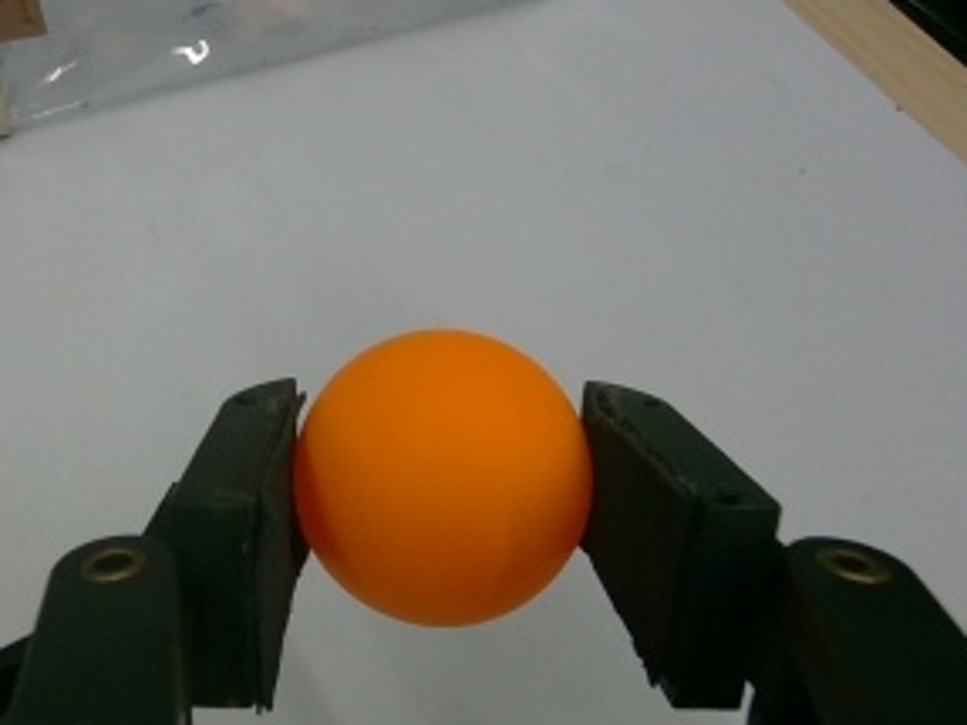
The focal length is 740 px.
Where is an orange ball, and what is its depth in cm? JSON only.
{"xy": [443, 473], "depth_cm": 7.5}
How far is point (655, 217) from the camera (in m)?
0.255
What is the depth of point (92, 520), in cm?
18.1
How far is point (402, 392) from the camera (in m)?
0.079
